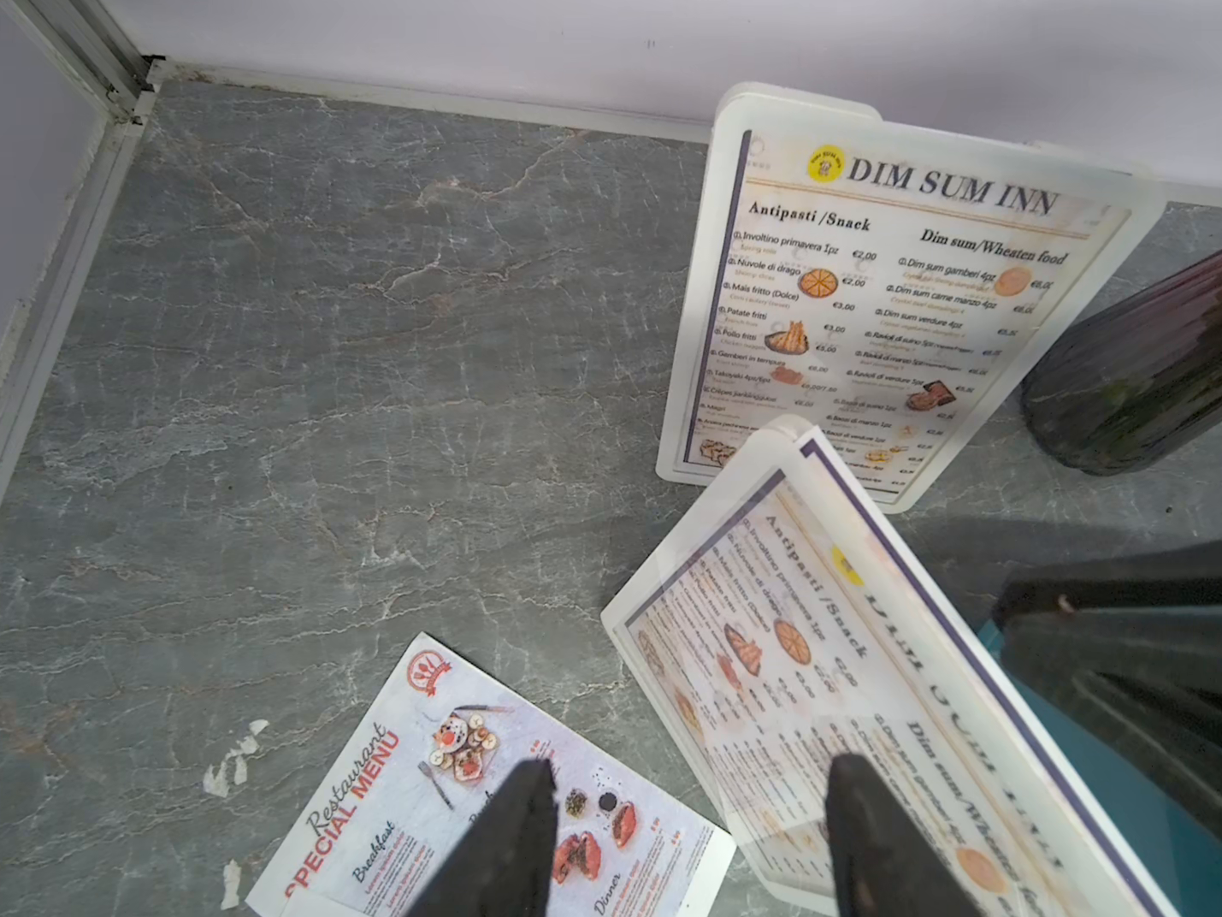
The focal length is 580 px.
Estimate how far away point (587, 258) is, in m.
0.417
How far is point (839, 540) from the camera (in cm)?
15.6
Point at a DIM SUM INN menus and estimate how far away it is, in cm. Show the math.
Position in the image: (900, 316)
Edge pixels: (687, 277), (1053, 346)
Apparent size = √((1053 − 687)² + (346 − 277)²) = 372 px
Physical size ≈ 16.9 cm
Distance = focal length × physical size ÷ apparent size = 580 × 16.9 ÷ 372 = 26.3 cm
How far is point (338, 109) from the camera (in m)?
0.429
